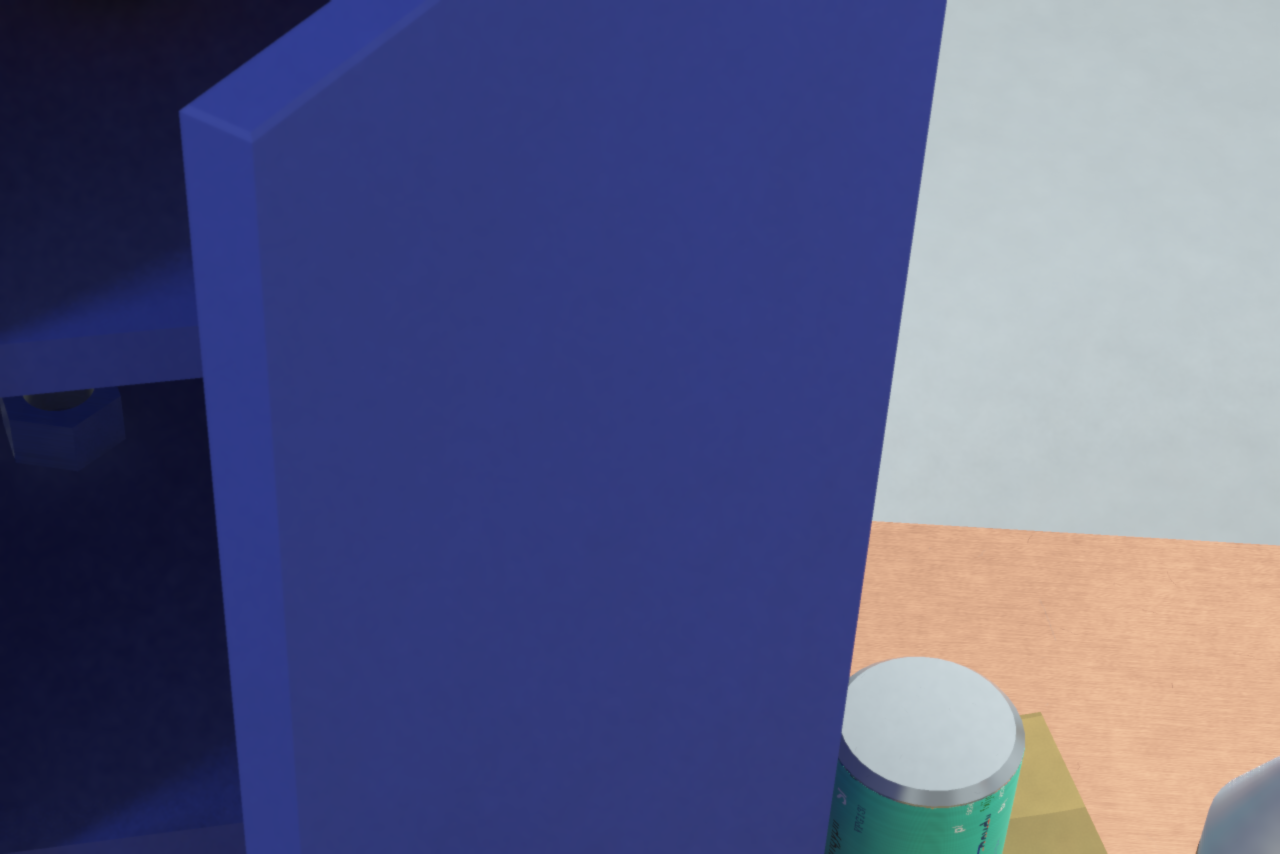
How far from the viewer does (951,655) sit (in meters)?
1.147

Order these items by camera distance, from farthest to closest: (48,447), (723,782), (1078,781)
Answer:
(1078,781) > (48,447) > (723,782)

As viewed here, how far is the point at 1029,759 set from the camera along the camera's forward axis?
1103 mm

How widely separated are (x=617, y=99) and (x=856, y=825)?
0.528 metres

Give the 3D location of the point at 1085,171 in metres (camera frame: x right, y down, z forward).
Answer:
(0.445, -0.255, 2.602)

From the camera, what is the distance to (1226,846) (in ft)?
2.979

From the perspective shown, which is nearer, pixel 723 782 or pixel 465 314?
pixel 465 314

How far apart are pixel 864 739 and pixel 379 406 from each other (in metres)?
0.534

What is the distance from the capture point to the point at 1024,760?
1103mm

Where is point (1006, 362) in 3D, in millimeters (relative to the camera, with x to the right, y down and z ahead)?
(334, -59, 2378)

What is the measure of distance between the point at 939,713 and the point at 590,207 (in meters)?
0.512

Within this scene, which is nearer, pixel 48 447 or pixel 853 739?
pixel 48 447

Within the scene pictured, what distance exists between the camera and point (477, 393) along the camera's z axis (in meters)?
0.488

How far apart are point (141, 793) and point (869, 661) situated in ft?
1.407

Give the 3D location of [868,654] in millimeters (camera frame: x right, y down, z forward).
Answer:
(100, 100, 1145)

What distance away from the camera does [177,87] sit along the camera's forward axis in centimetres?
73.4

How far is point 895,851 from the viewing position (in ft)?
3.164

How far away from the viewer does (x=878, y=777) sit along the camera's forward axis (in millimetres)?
949

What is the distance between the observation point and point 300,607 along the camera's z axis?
461mm

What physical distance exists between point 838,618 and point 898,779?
0.705 feet

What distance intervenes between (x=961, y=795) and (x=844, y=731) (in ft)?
0.162

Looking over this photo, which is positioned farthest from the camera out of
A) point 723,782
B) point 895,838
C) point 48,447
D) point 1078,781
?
point 1078,781
